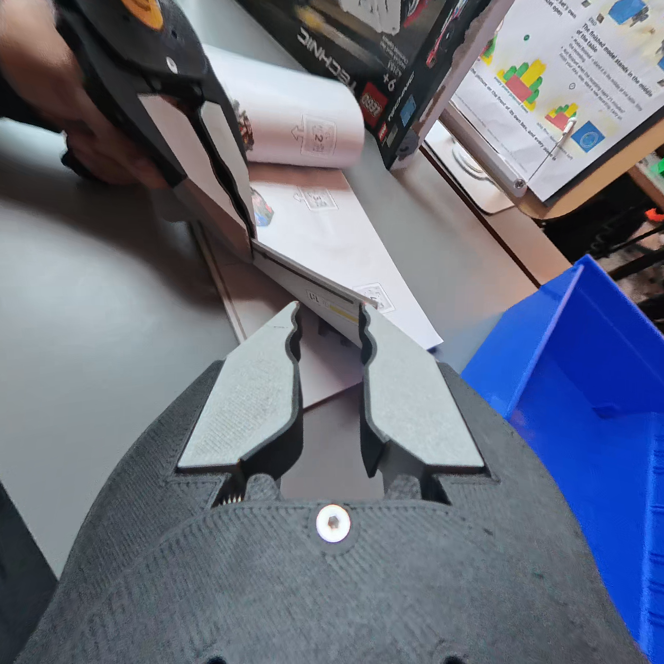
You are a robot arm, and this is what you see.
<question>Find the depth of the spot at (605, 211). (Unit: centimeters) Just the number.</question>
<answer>140.2</answer>
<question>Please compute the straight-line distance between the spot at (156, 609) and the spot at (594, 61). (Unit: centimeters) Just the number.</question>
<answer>59.9</answer>
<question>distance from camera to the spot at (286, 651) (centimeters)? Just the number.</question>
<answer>3.7</answer>
